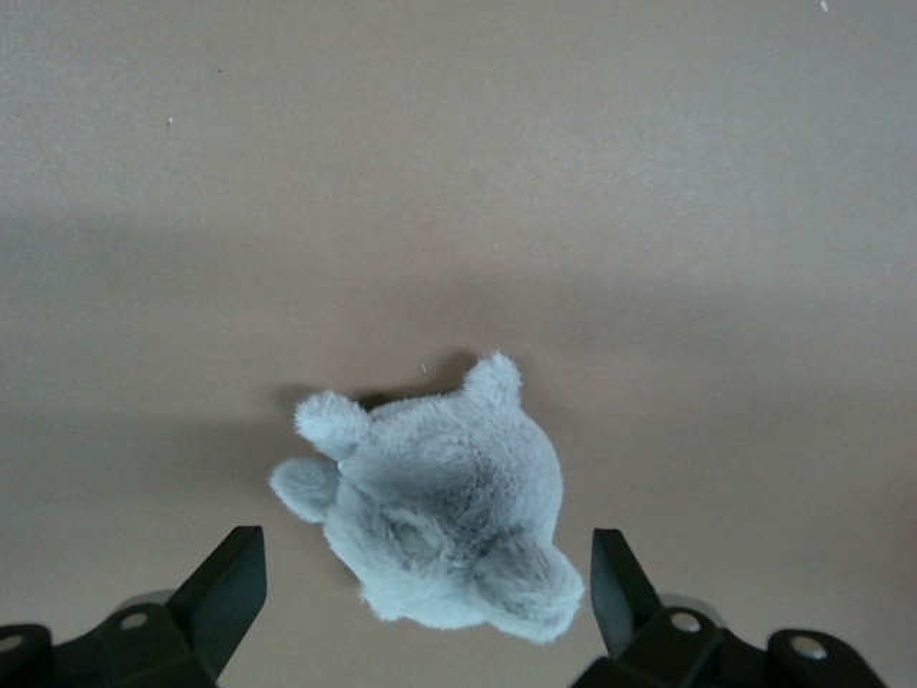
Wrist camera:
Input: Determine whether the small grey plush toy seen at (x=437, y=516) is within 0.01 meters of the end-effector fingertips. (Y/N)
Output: N
